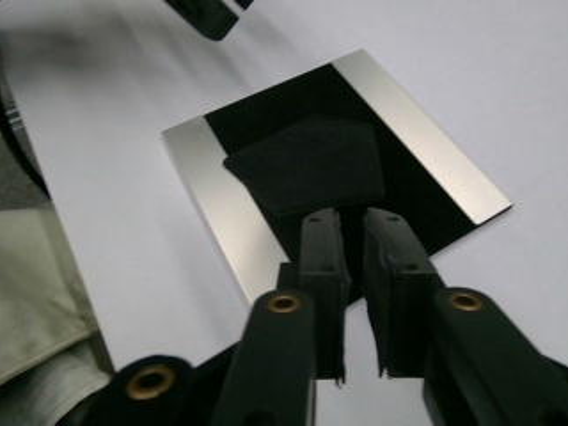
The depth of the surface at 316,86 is 10.7 in.
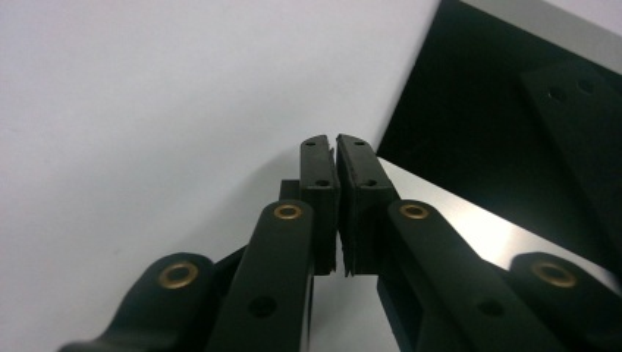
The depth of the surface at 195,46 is 5.1 in.
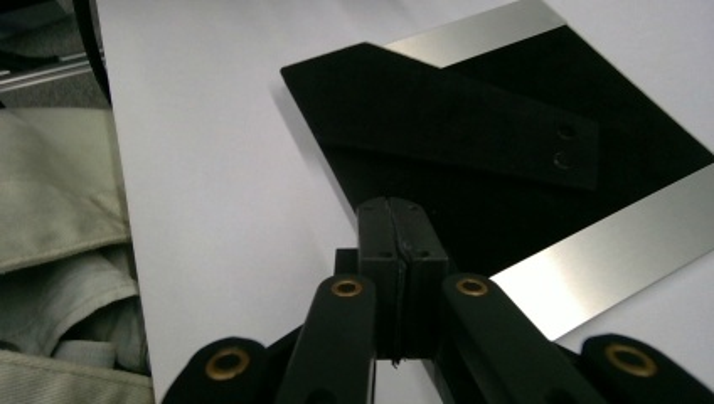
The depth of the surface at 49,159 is 7.9 in.
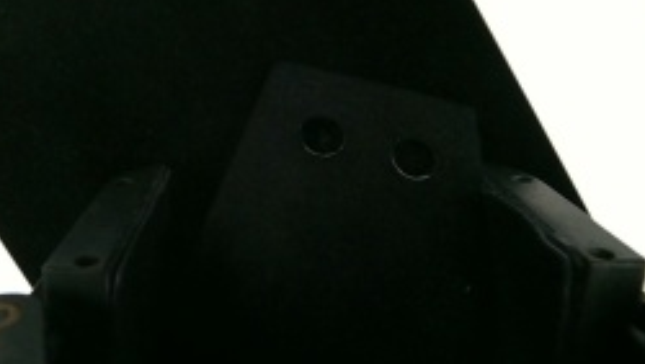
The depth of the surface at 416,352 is 3.3 in.
